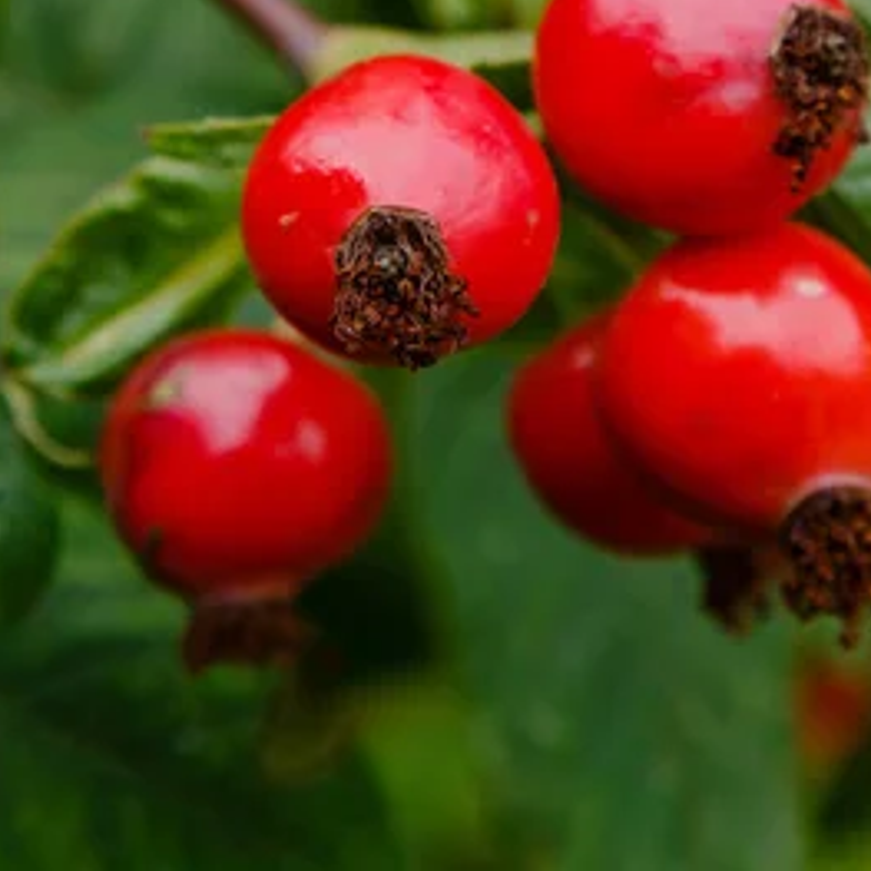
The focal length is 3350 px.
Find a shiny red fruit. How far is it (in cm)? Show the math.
Location: (769, 402)
Edges: (690, 243), (869, 604)
Span in pixels = √((869 − 690)² + (604 − 243)²) = 403 px
True span ≈ 1.9 cm
Depth = focal length × true span ÷ span in pixels = 3350 × 1.9 ÷ 403 = 15.8 cm
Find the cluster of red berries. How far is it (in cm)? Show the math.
Location: (471, 243)
Edges: (114, 501), (862, 130)
Span in pixels = √((862 − 114)² + (501 − 130)²) = 835 px
True span ≈ 4.0 cm
Depth = focal length × true span ÷ span in pixels = 3350 × 4.0 ÷ 835 = 16.0 cm
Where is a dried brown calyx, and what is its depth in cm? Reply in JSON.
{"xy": [819, 84], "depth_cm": 15.6}
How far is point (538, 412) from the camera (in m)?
0.173
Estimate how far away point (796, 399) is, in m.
0.159
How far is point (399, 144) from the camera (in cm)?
15.1
